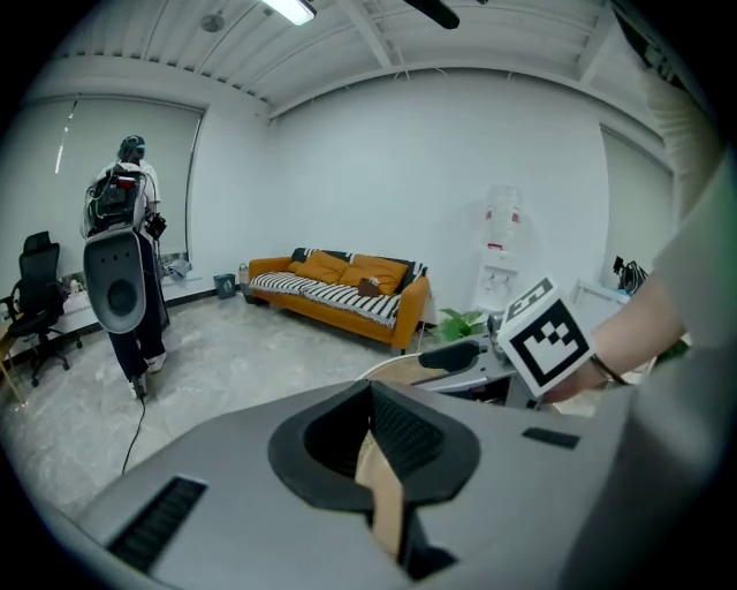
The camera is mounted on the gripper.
far object the point at <450, 348> vs the point at <361, 158> = the point at <361, 158>
distance from camera to the point at <248, 259> = 239 cm
range to the point at <374, 186> = 163 cm
real distance the point at <506, 228> to the point at <222, 330> = 251 cm
camera depth of the point at <222, 330> = 133 cm
Euclidean the point at <374, 186>–the point at <290, 266> = 134 cm
real distance the point at <248, 259> to the point at <450, 348> = 302 cm
